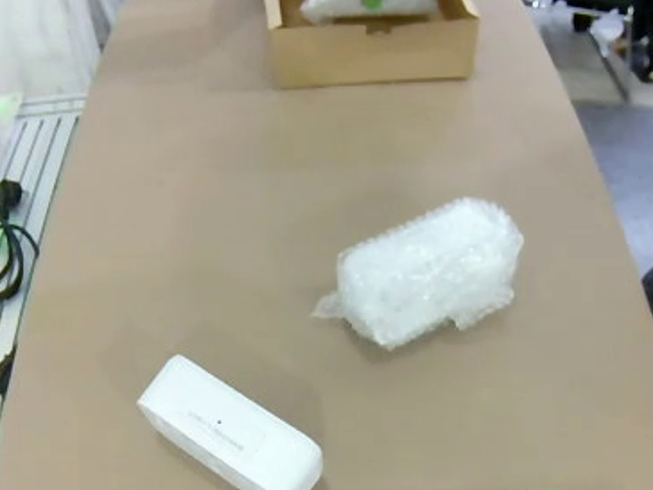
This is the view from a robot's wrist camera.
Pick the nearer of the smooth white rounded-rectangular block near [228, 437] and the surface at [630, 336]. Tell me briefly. Should be the smooth white rounded-rectangular block near [228, 437].
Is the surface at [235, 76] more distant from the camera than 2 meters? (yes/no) no
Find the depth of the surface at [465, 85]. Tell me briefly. Maybe 0.788 meters.
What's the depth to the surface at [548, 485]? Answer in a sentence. I'd estimate 0.472 meters.
